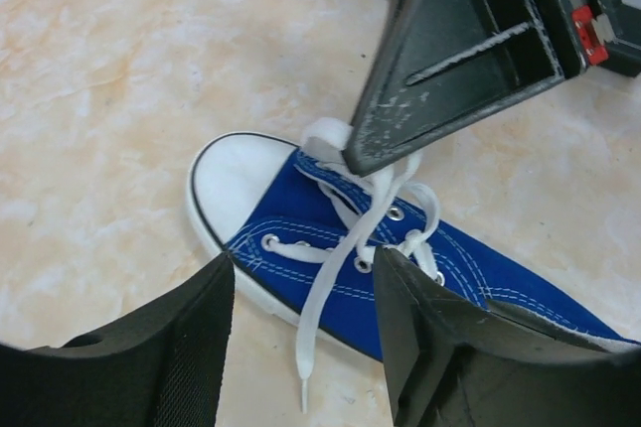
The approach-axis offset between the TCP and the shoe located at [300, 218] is 6.0 cm.
